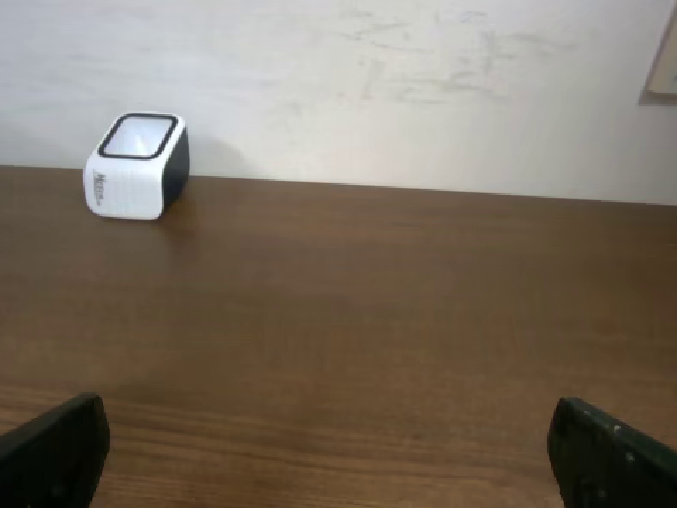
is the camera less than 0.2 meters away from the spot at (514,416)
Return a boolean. false
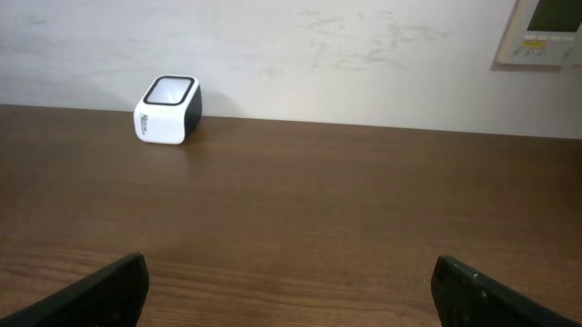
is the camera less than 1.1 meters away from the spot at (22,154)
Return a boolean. true
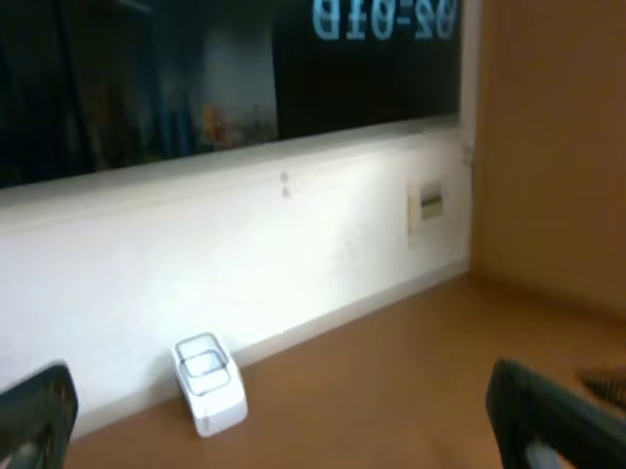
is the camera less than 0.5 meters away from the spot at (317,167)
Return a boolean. false
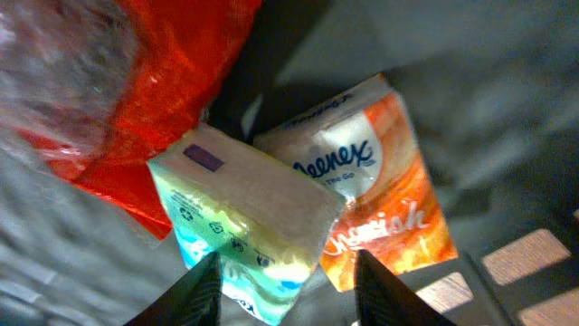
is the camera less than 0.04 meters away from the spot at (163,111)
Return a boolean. false
